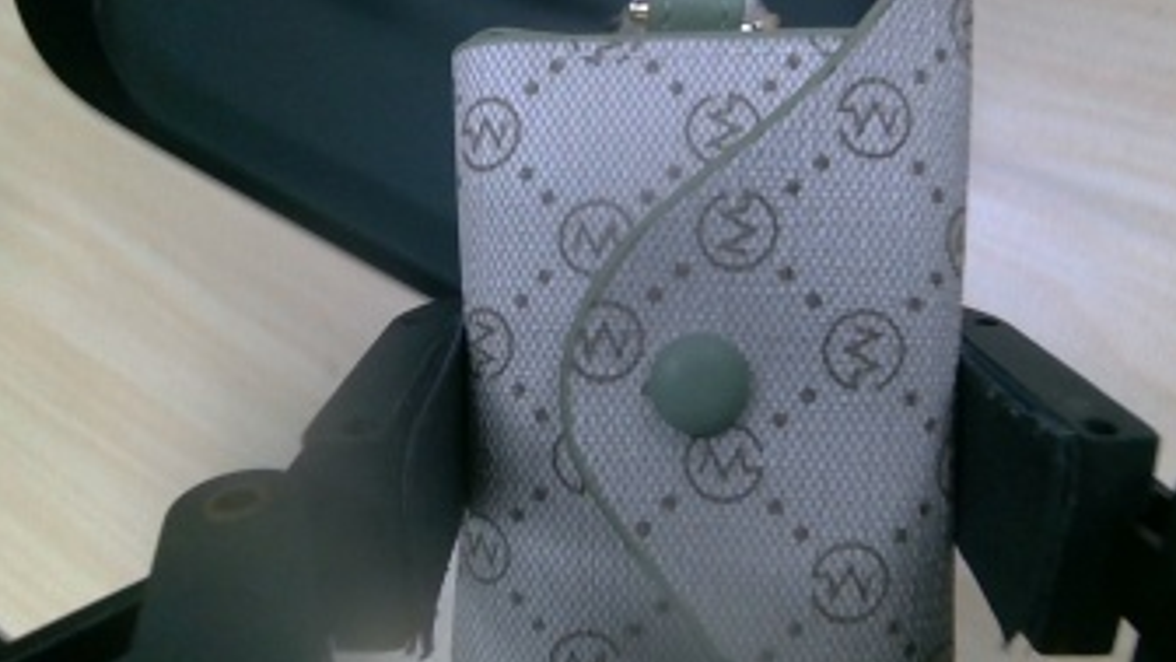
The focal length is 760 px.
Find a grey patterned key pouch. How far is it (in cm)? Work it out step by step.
Location: (712, 173)
Endpoints: (469, 348), (952, 351)
Size in the image = √((952 - 469)² + (351 - 348)²) = 483 px
True size ≈ 5.2 cm
Depth = focal length × true size / size in the image = 760 × 5.2 / 483 = 8.2 cm
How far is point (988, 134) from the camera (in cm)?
19.7
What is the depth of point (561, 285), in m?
0.081
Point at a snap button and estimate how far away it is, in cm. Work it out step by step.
Location: (698, 387)
Endpoints: (664, 347), (735, 419)
Size in the image = √((735 - 664)² + (419 - 347)²) = 101 px
True size ≈ 1.0 cm
Depth = focal length × true size / size in the image = 760 × 1.0 / 101 = 7.5 cm
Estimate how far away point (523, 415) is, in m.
0.083
